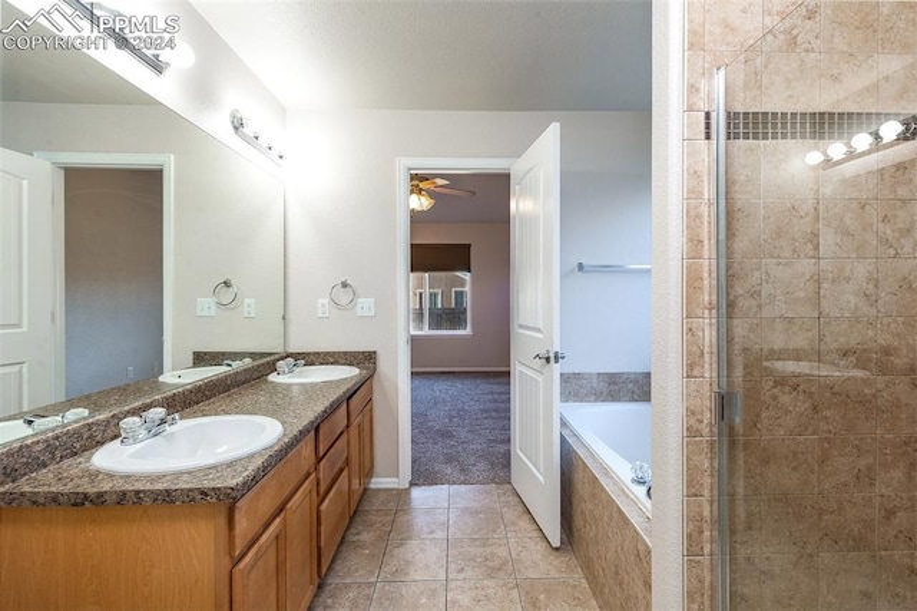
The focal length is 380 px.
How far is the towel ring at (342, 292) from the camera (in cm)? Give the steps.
Edges: (343, 279), (343, 309)
Physical size ≈ 20.3 cm
Apparent size = 309 - 279 = 30 px
Distance = focal length * physical size / apparent size = 380 * 20.3 / 30 = 257.1 cm
